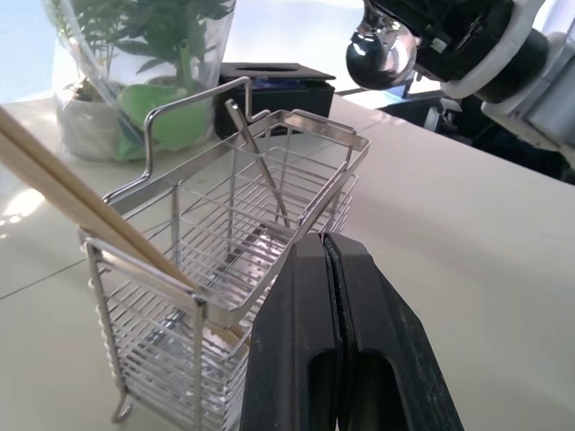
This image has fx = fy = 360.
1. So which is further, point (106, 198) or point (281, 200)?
point (281, 200)
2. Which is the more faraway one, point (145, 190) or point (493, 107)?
point (493, 107)
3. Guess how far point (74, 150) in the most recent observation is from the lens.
approximately 44.9 centimetres
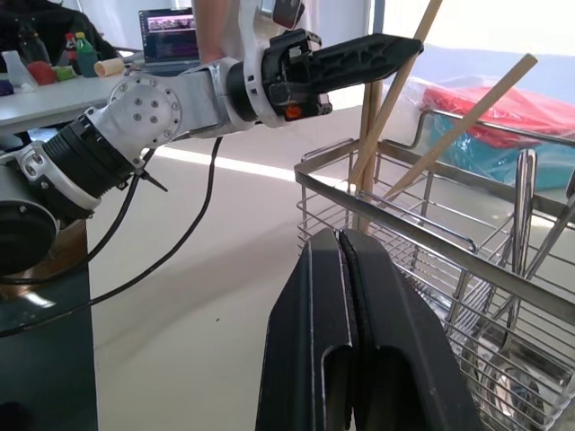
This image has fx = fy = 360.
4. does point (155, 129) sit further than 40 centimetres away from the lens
no
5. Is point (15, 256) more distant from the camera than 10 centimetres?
yes
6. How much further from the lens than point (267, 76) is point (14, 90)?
approximately 103.1 centimetres
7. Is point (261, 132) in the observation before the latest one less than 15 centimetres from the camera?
no
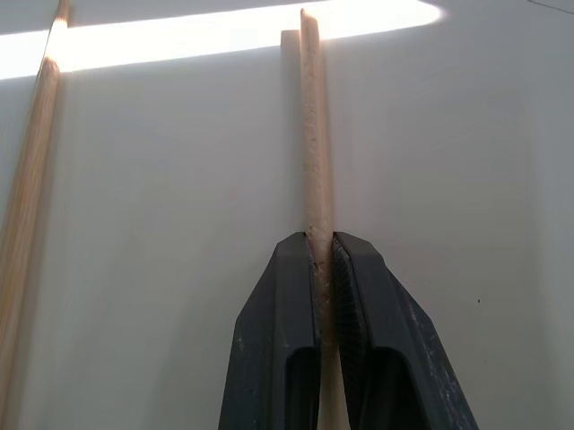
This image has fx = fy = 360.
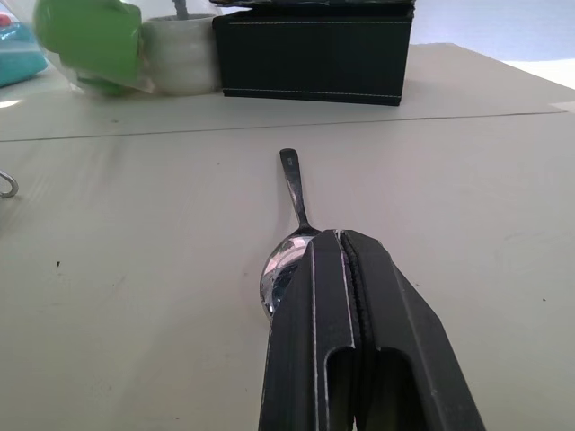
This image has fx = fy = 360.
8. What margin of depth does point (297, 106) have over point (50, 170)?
approximately 10.9 centimetres
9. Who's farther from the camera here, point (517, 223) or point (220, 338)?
point (517, 223)
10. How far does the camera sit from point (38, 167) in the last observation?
approximately 26.5 centimetres
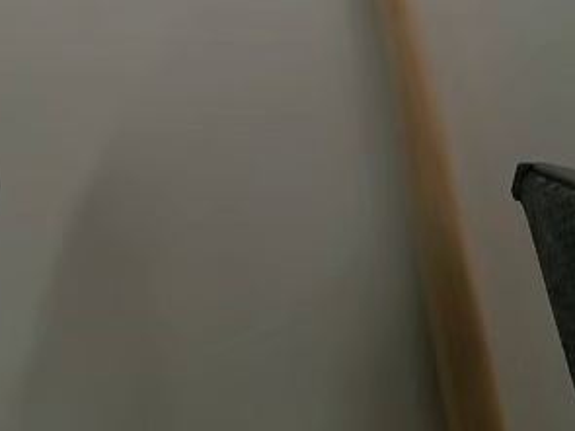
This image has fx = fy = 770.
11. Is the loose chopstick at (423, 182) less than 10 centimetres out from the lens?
no
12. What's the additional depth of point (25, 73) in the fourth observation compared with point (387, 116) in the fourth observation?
approximately 17.1 centimetres
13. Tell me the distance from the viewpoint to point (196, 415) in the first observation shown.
approximately 19.1 centimetres
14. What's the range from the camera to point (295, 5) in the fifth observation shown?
approximately 15.4 centimetres
